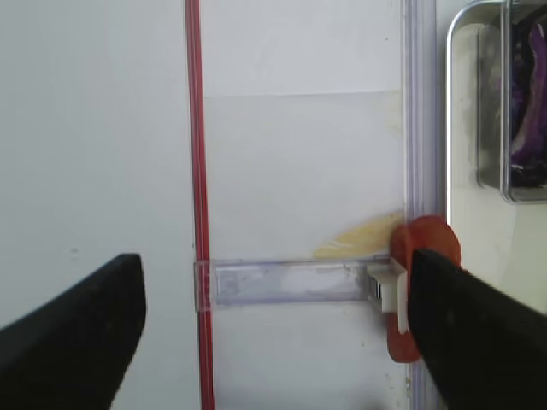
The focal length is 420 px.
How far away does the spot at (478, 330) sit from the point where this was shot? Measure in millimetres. Roughly 85 mm
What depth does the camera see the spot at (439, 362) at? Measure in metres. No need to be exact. Roughly 0.10 m
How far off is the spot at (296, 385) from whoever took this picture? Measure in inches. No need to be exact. Roughly 13 in
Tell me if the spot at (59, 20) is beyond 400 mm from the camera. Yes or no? No
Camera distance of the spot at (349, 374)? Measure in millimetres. Roughly 338 mm
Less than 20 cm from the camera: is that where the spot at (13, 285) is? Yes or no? No
